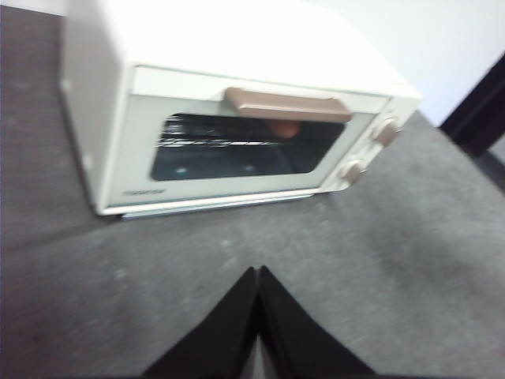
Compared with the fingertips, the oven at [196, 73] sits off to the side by 0.05m to the left.
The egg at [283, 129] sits 0.28m from the gripper's fingertips.
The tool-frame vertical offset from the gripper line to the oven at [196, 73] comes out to 0.06m up.
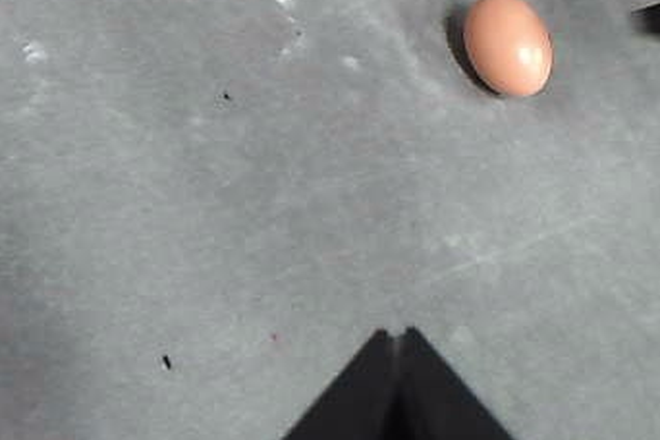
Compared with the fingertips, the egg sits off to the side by 0.06m to the right.
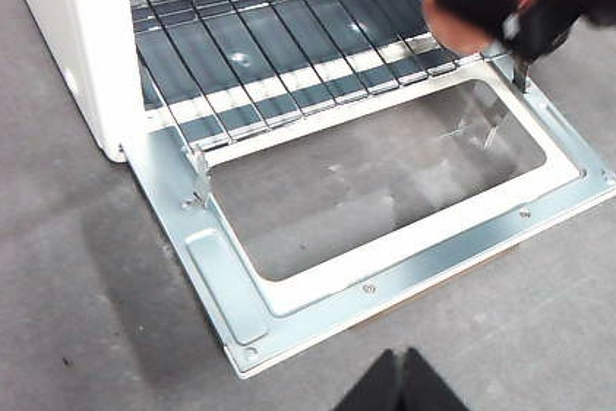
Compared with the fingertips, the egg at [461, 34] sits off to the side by 0.04m to the right.
